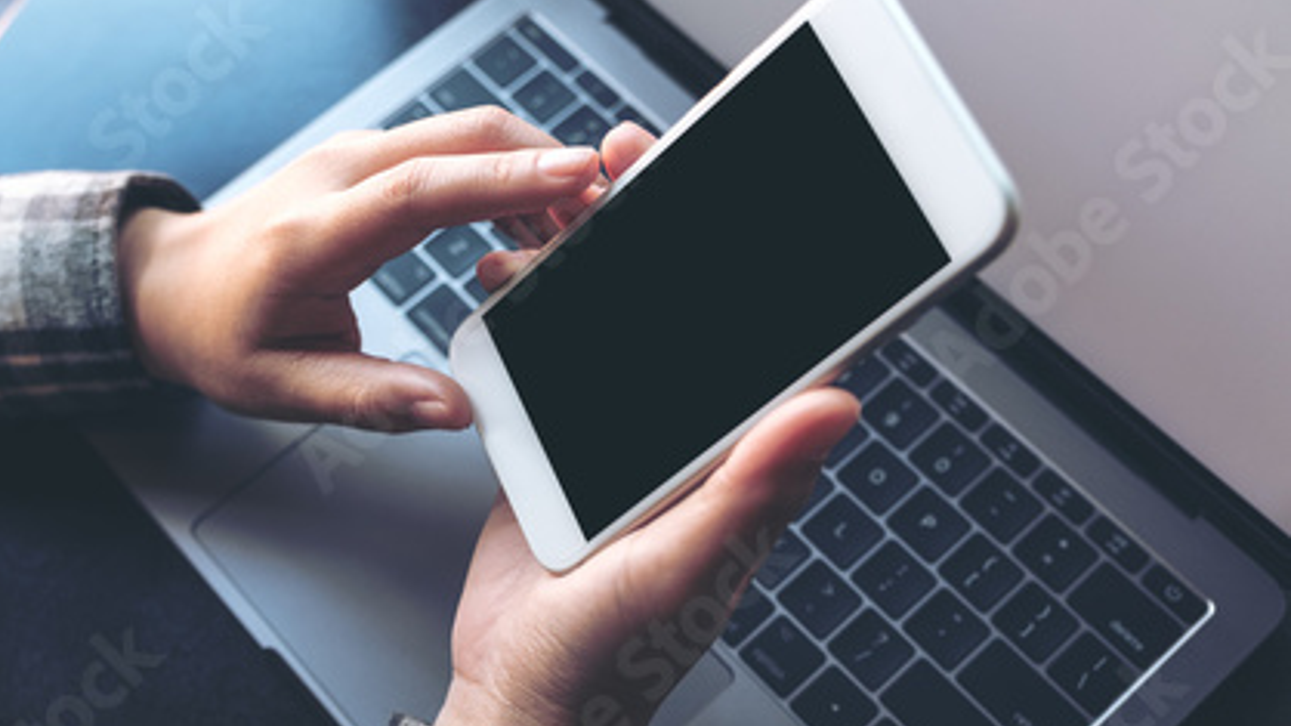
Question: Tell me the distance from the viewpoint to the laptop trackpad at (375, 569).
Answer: Around 47.2 centimeters

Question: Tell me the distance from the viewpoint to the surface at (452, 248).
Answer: Around 50.4 centimeters

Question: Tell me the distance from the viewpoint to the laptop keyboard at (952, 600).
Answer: Around 45.8 centimeters

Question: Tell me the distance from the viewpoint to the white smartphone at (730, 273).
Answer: Around 41.5 centimeters

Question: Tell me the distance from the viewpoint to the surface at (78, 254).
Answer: Around 48.9 centimeters

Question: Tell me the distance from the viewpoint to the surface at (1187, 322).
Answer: Around 44.2 centimeters

